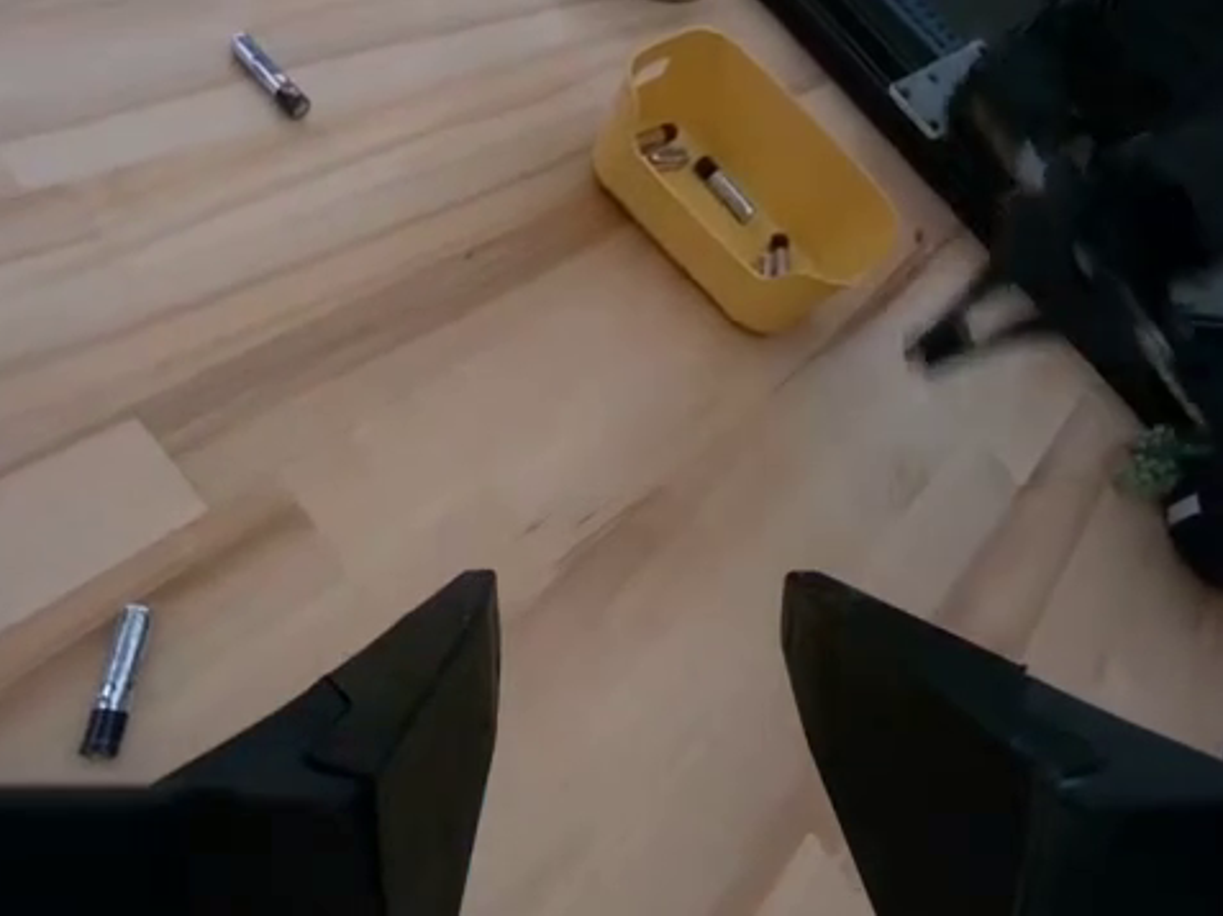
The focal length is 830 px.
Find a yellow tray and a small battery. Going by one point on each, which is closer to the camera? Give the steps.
Yellow tray: at (703, 91), depth ≈ 46.0 cm
Small battery: at (111, 709), depth ≈ 23.3 cm
Comparison: 23.3 < 46.0
Answer: small battery
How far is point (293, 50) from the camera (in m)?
0.384
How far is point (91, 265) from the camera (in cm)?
29.7
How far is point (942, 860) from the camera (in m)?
0.071
